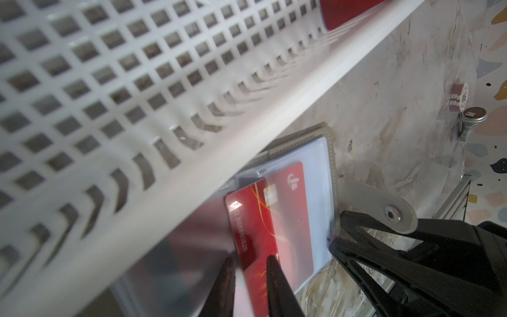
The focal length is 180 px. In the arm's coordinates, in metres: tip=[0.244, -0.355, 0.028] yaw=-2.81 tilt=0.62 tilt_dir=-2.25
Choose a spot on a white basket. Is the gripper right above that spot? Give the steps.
White basket: pixel (138, 111)
Spot straight below the gripper: (240, 254)
Offset right in the image ≈ -0.045 m
Offset up in the image ≈ 0.074 m
Image right, in the arm's axes = (cos(yaw), sin(yaw)) = (cos(-2.81), sin(-2.81)) = (-0.946, -0.326)
Image up, in the arm's axes = (-sin(yaw), cos(yaw)) = (0.326, -0.946)
Move = offset right · image right + offset up · image up = -0.045 · (-0.946, -0.326) + 0.074 · (0.326, -0.946) = (0.067, -0.055) m
New position = tip + move = (0.244, -0.355) + (0.067, -0.055) = (0.311, -0.410) m
Distance to move = √(0.067² + (-0.055)²) = 0.087 m
Lined up (within 0.02 m)? 0.087 ≥ 0.02, so no
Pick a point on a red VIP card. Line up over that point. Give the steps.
Red VIP card: pixel (266, 208)
Spot straight below the gripper: (240, 254)
Offset right in the image ≈ 0.018 m
Offset up in the image ≈ 0.022 m
Image right, in the arm's axes = (cos(yaw), sin(yaw)) = (cos(-2.81), sin(-2.81)) = (-0.946, -0.326)
Image up, in the arm's axes = (-sin(yaw), cos(yaw)) = (0.326, -0.946)
Move = offset right · image right + offset up · image up = 0.018 · (-0.946, -0.326) + 0.022 · (0.326, -0.946) = (-0.010, -0.027) m
New position = tip + move = (0.244, -0.355) + (-0.010, -0.027) = (0.234, -0.382) m
Distance to move = √((-0.010)² + (-0.027)²) = 0.029 m
Already lined up (within 0.02 m)? 0.029 ≥ 0.02, so no
